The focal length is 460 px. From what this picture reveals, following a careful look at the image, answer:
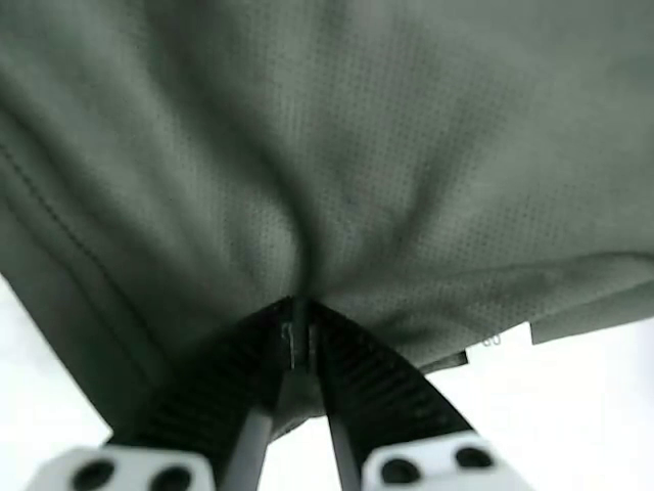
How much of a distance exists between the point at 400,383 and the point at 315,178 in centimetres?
5.5

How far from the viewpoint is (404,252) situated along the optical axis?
0.13 meters

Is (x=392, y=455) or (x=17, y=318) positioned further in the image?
(x=17, y=318)

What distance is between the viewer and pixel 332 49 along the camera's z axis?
0.351 ft

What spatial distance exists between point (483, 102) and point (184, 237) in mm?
85

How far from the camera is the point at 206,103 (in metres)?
0.12

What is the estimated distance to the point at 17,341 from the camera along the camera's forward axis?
120mm

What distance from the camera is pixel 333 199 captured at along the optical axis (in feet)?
0.40

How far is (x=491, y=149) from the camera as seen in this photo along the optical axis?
118mm

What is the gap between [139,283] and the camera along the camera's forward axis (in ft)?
0.43

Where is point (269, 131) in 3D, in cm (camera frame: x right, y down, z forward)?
(-1.4, -2.8, 11.5)

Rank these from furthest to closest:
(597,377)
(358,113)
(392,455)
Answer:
(597,377) → (358,113) → (392,455)

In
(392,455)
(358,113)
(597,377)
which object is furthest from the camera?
(597,377)

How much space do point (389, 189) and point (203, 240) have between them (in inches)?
2.06

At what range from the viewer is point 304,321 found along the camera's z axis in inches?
4.93

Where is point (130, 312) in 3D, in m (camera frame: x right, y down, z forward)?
(-0.056, 0.019, 0.132)

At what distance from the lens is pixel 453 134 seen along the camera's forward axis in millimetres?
117

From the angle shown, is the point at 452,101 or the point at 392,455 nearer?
the point at 392,455

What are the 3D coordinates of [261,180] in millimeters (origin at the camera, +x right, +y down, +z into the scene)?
(-17, -17, 122)

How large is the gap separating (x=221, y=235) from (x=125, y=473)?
67mm

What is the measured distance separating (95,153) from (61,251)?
2.8 cm

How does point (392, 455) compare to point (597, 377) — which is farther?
point (597, 377)
